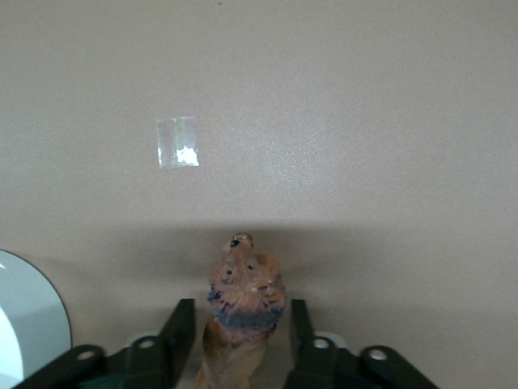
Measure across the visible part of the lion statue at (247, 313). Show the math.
Actual span: about 2.6 cm
Opposite edges: (211, 309), (280, 318)
Span in the image = sqrt((280 - 211)^2 + (318 - 309)^2) = 70 px
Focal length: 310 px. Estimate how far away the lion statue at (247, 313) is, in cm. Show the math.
Distance = focal length * actual span / span in the image = 310 * 2.6 / 70 = 11.5 cm
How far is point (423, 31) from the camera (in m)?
0.182
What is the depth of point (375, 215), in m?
0.183
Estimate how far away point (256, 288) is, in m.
0.113
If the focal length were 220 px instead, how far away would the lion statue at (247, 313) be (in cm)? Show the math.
Distance = focal length * actual span / span in the image = 220 * 2.6 / 70 = 8.2 cm
